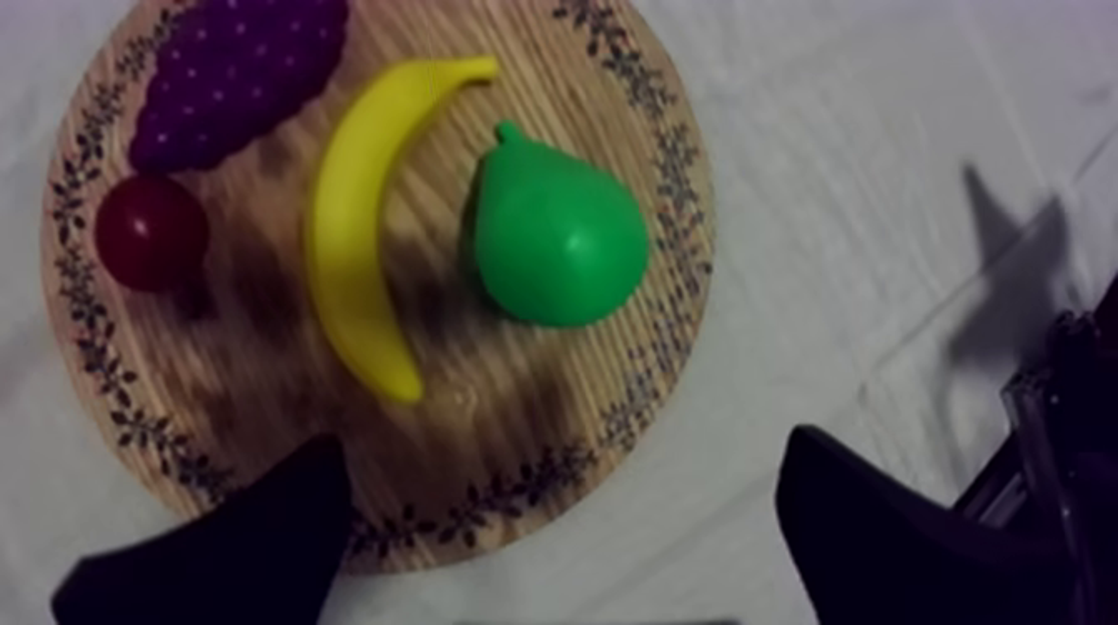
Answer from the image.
**When pixel columns are numbered from the right, which object has the smaller column index, the green toy pear or the long yellow toy banana?**
the green toy pear

**After releasing the long yellow toy banana, which way in the camera image should the wrist move to get to the green toy pear, right or left?**
right

